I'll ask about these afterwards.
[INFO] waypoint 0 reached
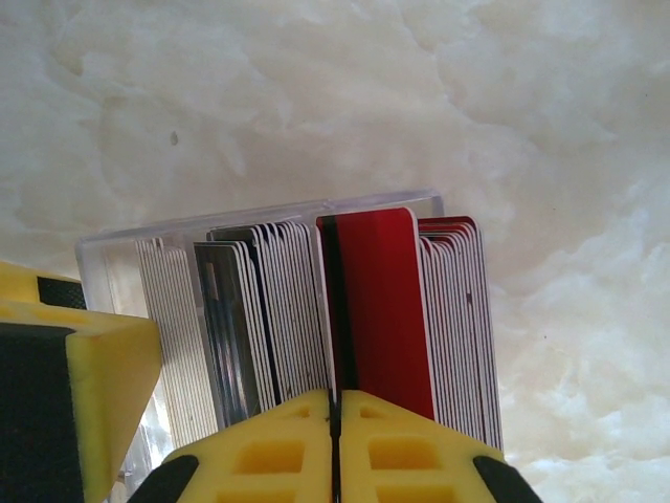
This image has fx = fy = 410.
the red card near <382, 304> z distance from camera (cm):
8.8
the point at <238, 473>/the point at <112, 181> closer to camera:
point at <238, 473>
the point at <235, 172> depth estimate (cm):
16.0
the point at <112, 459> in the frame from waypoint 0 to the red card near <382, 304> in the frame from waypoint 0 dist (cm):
6.1
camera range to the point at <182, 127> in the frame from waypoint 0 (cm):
15.7
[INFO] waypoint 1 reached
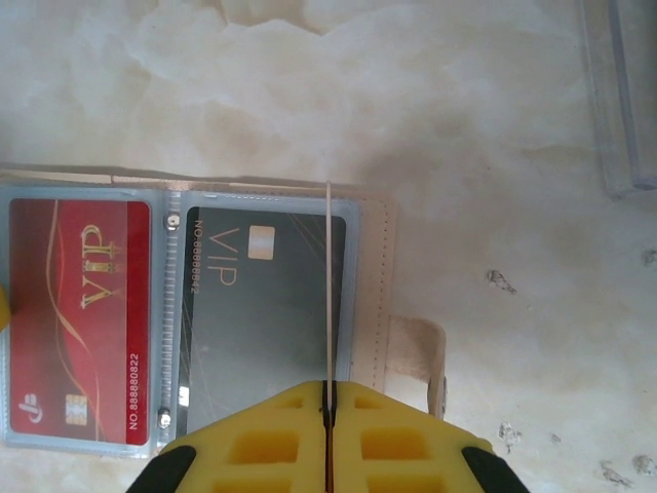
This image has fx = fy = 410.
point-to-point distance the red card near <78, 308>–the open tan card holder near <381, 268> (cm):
10.8
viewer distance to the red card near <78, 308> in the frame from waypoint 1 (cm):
14.3
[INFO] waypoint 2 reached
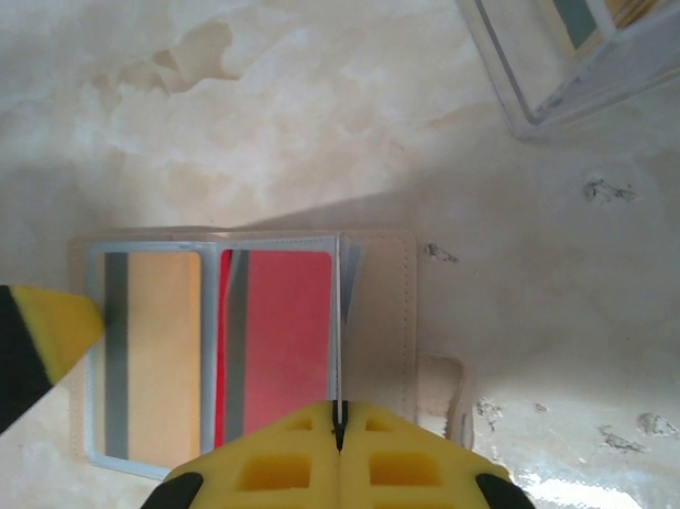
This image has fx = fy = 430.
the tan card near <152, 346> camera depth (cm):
17.4
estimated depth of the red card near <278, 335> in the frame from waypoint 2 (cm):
15.3
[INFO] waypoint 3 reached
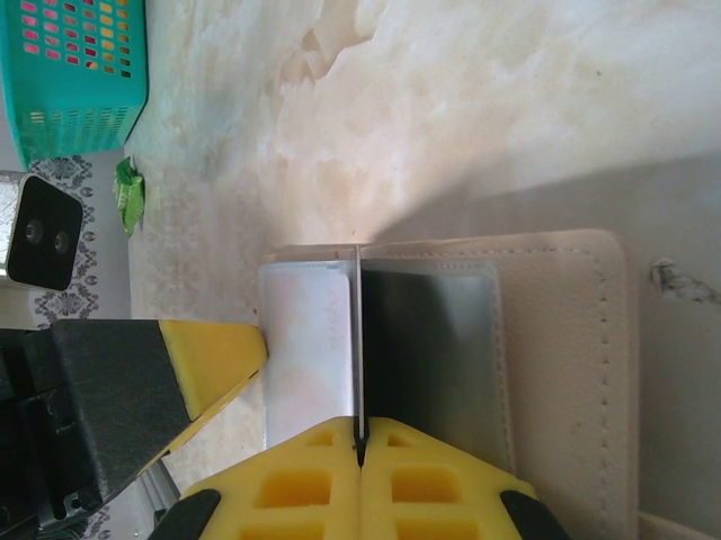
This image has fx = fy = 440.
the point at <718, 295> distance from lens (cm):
6.4
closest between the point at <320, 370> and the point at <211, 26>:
point at <320, 370>
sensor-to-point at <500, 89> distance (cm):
9.4
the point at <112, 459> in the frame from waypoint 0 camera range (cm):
7.7
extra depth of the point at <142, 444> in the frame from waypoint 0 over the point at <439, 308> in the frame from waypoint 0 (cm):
8.3
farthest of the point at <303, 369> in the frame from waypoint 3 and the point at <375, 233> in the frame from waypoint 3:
point at <303, 369> in the frame from waypoint 3
